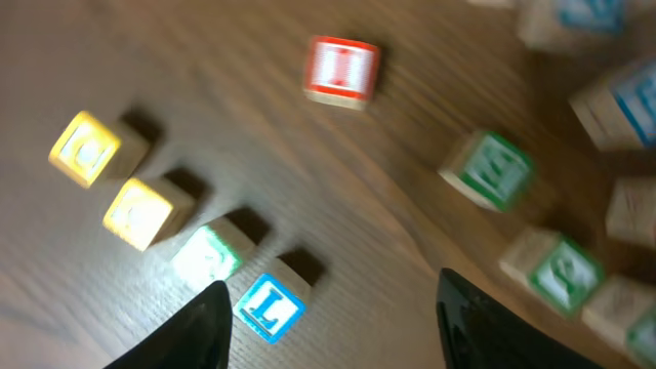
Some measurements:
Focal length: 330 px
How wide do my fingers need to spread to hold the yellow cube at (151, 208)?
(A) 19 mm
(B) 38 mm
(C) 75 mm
(B)
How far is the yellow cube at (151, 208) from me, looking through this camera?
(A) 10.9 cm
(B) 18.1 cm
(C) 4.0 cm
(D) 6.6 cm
(B)
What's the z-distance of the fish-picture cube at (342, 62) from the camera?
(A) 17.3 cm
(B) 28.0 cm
(A)
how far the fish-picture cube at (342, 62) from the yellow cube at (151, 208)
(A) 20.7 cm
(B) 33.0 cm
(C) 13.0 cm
(C)
